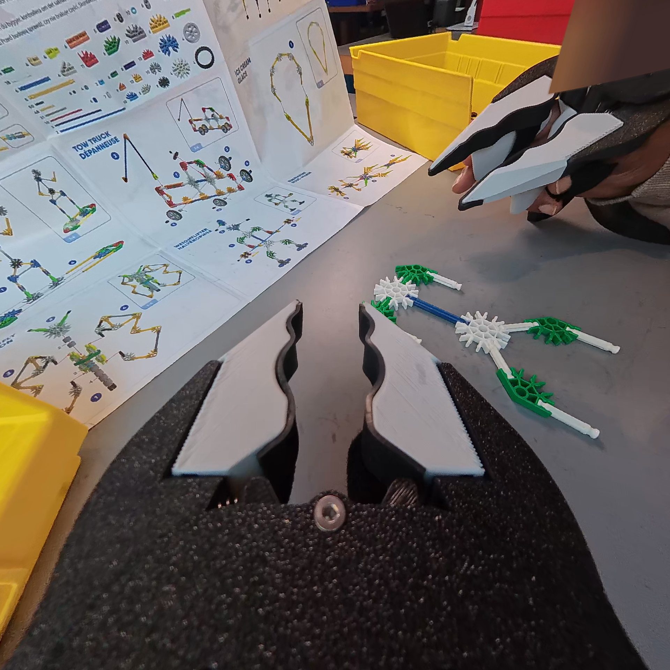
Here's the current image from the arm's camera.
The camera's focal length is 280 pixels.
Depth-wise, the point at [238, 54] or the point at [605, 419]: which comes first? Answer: point at [605, 419]
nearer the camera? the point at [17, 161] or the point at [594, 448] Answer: point at [594, 448]
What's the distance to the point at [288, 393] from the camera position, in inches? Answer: 3.7
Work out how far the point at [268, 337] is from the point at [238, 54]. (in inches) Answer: 15.0
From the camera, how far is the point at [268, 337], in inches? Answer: 4.2
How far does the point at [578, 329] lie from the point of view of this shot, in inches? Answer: 8.3
